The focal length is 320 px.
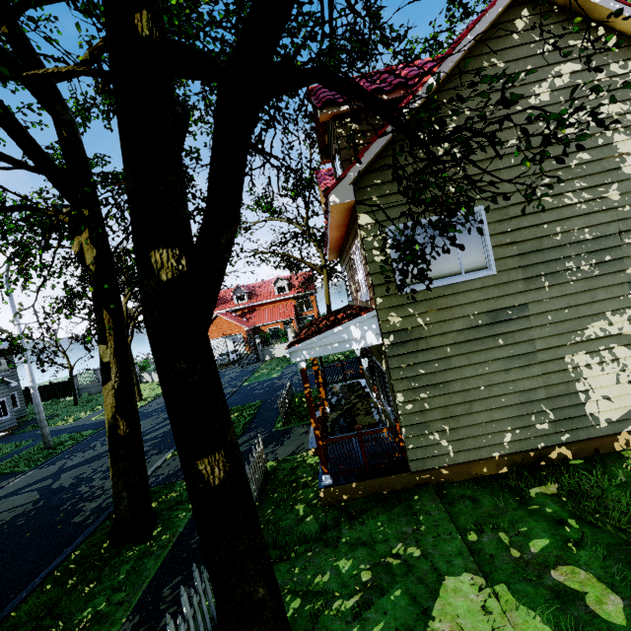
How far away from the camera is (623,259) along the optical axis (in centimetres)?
632

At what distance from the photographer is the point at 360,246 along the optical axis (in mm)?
6875

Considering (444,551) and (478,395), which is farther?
(478,395)

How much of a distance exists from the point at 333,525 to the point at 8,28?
13083mm

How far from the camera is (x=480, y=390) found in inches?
257

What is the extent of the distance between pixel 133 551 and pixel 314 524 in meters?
4.06

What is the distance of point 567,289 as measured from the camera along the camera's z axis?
6379 mm

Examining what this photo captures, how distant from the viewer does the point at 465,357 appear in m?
6.51

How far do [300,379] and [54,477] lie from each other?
469 inches

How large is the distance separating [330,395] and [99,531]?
27.1ft

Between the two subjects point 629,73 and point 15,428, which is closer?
point 629,73

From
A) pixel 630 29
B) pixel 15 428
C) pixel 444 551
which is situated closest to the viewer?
pixel 444 551

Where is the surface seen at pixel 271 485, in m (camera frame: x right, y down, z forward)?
(-1.13, 4.39, 8.15)

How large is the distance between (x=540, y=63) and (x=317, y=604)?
10.3m

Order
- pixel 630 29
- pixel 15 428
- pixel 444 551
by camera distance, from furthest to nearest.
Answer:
pixel 15 428 → pixel 630 29 → pixel 444 551

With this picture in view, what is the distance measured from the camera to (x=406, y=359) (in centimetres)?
655

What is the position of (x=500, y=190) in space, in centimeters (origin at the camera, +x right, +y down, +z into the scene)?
(371, -250, 633)

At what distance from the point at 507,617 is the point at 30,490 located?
15248 mm

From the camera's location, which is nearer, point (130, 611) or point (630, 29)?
point (130, 611)

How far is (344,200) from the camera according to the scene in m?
6.18

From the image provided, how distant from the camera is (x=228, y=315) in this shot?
4019 cm

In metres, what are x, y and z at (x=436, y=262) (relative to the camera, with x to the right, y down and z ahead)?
(2.49, -1.09, 6.50)

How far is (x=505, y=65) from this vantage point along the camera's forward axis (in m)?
6.22
